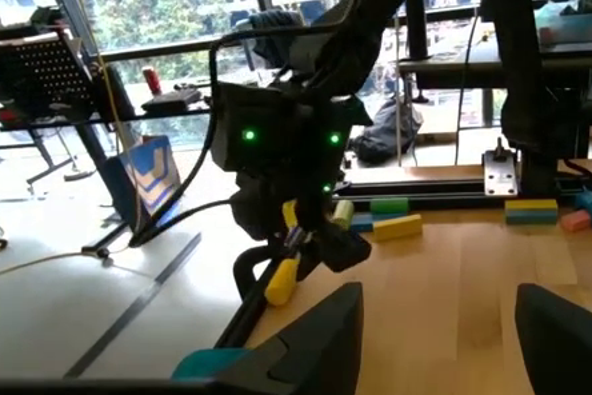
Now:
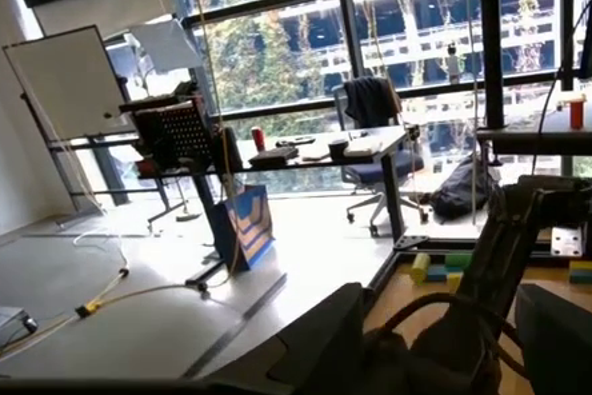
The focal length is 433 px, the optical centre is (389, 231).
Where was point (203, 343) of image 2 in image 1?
[109, 316]
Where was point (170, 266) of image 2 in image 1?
[60, 232]
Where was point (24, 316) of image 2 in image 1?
out of view
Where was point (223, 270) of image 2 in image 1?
[126, 233]
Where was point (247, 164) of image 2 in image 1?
[140, 111]
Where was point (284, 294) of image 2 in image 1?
[197, 254]
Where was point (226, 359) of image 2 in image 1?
[138, 329]
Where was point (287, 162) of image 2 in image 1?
[188, 106]
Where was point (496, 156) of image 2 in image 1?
[421, 92]
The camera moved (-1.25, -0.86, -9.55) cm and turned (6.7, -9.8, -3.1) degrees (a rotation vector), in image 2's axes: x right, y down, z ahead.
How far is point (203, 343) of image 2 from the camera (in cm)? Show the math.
Match in image 1: (109, 316)
Lens distortion: small
Corrected for the turn = (109, 316) rotated by (-6.7, 9.8, 3.1) degrees = (194, 347)
Shift in x = 194 - 203 = -9 px, too small to triangulate
Estimated depth ≈ 225.5 cm
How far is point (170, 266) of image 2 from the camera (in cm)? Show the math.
Match in image 1: (60, 232)
Lens distortion: small
Corrected for the turn = (60, 232) rotated by (-6.7, 9.8, 3.1) degrees = (162, 266)
Shift in x = 162 - 170 = -8 px, too small to triangulate
Estimated depth ≈ 323.1 cm
